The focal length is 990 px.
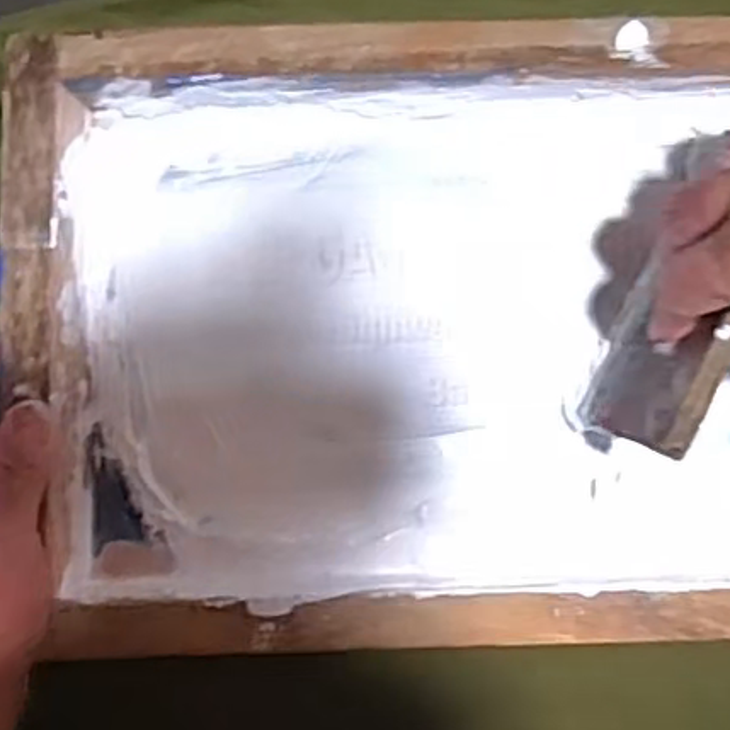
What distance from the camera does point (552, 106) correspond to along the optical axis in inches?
19.13

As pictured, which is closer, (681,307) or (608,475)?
(681,307)

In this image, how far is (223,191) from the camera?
1.561 feet

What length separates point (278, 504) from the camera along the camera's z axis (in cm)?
46.8

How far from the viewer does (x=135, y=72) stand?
1.459 feet

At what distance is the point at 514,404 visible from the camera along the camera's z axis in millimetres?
466

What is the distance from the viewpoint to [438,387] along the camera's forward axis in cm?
46.9

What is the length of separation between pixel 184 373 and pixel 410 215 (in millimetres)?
130

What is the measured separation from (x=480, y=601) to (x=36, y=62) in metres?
0.306

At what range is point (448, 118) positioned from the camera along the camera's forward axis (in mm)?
485

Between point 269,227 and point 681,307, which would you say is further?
point 269,227

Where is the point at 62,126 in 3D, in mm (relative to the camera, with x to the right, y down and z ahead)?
(-134, -107, 453)

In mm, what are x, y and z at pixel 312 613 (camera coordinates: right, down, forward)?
(-21, 104, 431)

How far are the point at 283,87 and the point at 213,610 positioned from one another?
230 millimetres

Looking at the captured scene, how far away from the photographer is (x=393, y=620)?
16.86 inches

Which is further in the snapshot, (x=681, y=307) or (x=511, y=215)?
(x=511, y=215)

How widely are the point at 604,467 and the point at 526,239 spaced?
0.381 feet

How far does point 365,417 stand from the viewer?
0.469m

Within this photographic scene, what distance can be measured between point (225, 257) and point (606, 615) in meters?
0.236

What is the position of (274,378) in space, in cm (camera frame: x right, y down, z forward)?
(-4.1, 0.6, 47.0)

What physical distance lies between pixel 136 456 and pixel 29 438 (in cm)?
5.7
